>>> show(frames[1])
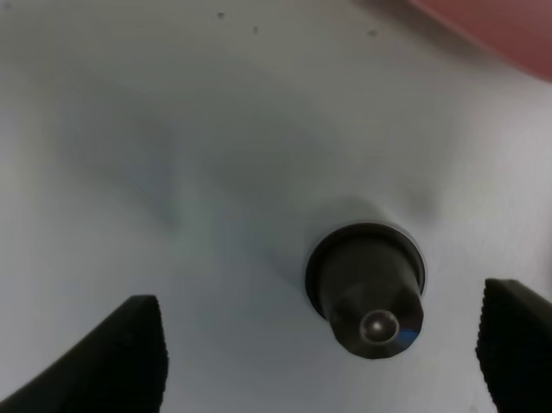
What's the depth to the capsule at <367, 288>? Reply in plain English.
Around 12.4 centimeters.
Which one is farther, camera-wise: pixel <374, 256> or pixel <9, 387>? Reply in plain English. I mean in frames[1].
Pixel <9, 387> is deeper.
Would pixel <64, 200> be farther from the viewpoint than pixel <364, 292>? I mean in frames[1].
yep
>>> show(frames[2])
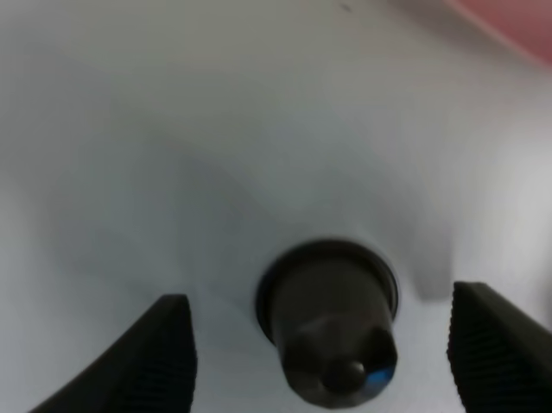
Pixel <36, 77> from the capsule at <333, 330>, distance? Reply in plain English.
Around 7.9 centimeters, point to point.
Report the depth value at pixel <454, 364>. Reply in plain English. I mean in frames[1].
Approximately 16.4 centimeters.
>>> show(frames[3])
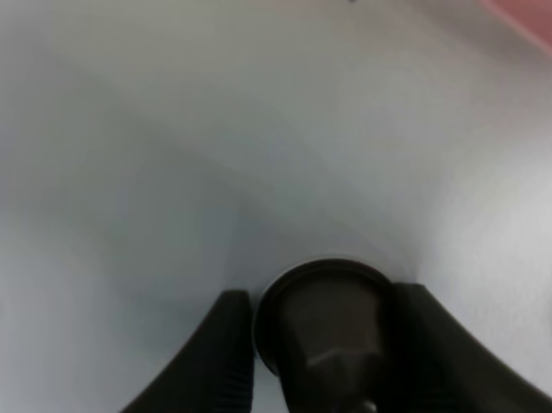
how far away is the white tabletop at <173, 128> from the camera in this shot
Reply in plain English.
About 10.6 centimeters.
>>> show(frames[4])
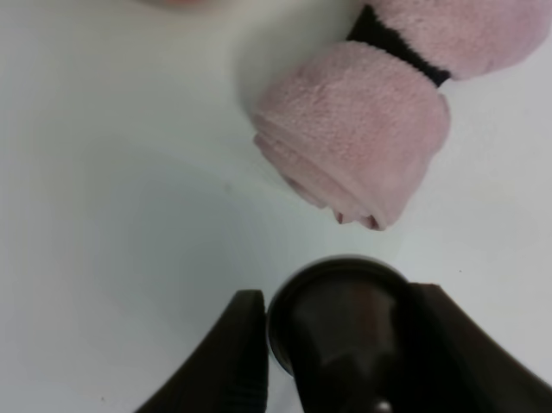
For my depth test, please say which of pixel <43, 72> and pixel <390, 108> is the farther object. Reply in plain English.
That's pixel <43, 72>.
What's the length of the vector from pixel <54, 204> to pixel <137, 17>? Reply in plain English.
approx 12.0 centimeters
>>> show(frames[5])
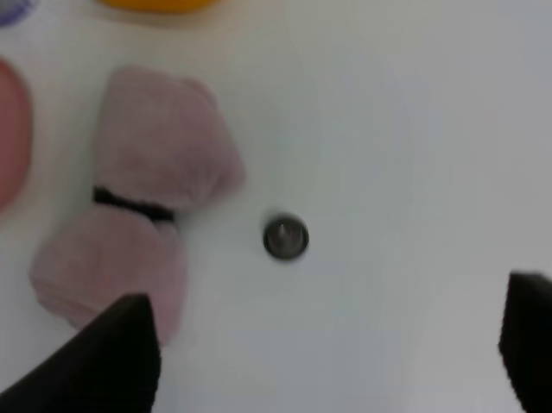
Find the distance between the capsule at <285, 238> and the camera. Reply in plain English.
Looks like 40.3 centimeters.
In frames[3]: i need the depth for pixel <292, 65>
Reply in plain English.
Estimated at 10.4 centimeters.
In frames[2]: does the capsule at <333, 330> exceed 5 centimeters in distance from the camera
yep
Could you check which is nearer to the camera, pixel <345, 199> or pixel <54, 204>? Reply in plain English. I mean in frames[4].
The closer one is pixel <345, 199>.
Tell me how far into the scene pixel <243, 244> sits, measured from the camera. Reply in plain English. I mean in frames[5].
40.3 centimeters.
